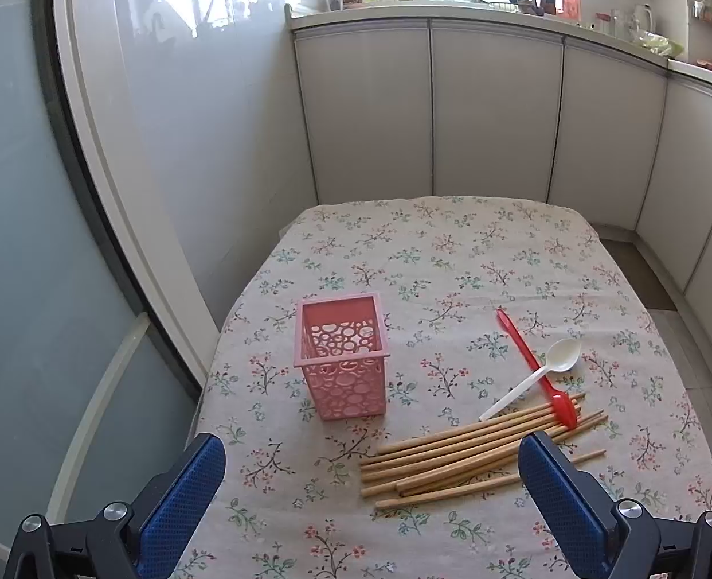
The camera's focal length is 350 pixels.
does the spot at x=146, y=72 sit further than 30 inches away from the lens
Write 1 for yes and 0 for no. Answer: 0
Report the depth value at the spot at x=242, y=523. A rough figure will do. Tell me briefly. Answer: Approximately 10 inches.
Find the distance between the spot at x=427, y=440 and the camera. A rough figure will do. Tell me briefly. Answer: 12 inches or so.
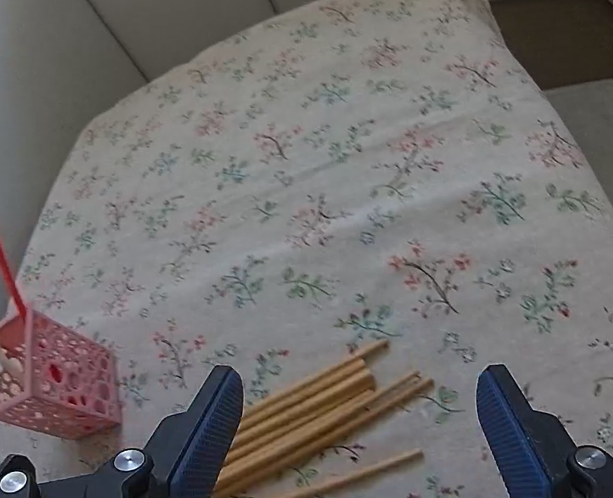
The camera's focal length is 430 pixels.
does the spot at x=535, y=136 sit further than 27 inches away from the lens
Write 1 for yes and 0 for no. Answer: 0
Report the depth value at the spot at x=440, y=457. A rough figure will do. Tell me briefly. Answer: Approximately 9 inches.
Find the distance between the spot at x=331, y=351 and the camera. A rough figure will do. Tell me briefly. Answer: 11 inches or so.
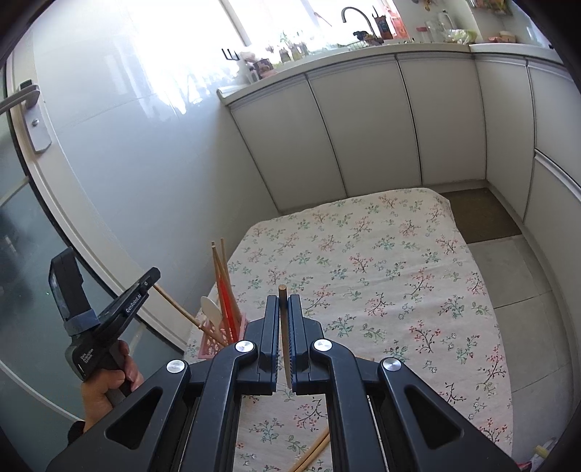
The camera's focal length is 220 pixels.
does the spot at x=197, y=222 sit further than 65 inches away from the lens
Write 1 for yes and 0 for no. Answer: 0
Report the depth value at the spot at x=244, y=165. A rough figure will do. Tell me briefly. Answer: Approximately 39 inches.
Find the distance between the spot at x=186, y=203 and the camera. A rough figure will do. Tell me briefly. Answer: 26 inches or so.
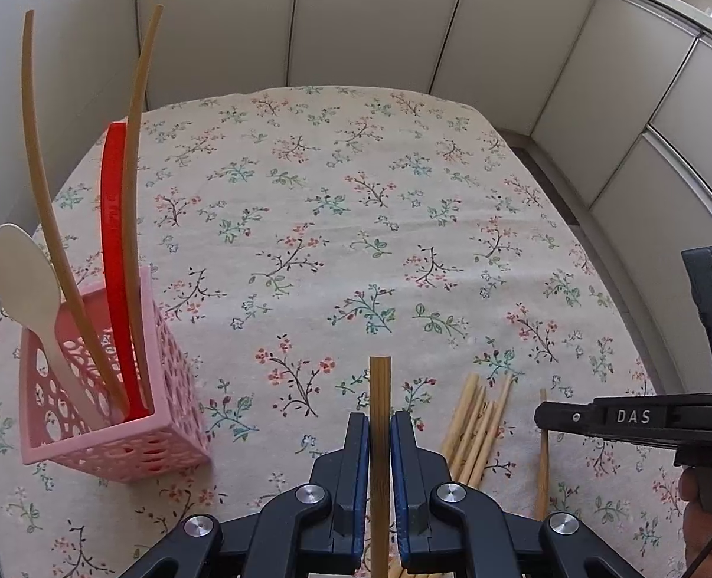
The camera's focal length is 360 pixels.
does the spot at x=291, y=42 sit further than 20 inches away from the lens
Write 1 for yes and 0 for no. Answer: 1
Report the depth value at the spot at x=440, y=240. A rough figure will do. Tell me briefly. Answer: Approximately 13 inches.
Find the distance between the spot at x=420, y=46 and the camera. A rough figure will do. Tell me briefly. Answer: 32 inches or so.
